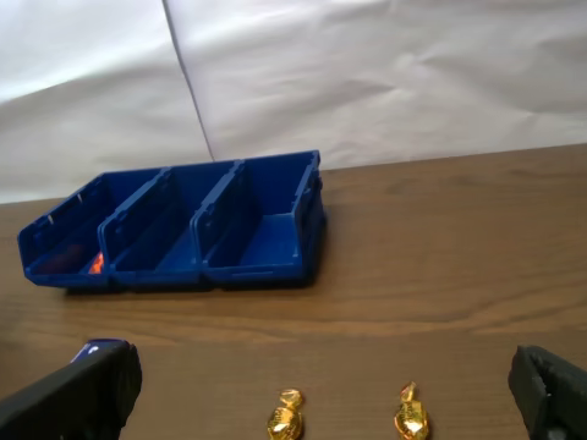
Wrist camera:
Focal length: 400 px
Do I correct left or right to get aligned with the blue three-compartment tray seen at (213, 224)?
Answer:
left
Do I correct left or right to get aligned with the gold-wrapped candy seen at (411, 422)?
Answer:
right
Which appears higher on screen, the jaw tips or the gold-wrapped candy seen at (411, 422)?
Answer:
the jaw tips
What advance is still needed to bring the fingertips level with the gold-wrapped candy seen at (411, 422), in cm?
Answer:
around 8.2 centimeters
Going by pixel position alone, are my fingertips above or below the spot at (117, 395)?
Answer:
above
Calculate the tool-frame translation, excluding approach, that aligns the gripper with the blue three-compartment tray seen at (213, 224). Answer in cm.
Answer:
11.9 centimeters to the left and 11.2 centimeters down
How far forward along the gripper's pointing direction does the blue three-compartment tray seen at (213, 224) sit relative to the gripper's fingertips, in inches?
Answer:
around 10.6 inches
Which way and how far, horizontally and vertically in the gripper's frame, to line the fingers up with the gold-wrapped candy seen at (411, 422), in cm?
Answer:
4.8 centimeters to the right and 14.5 centimeters down
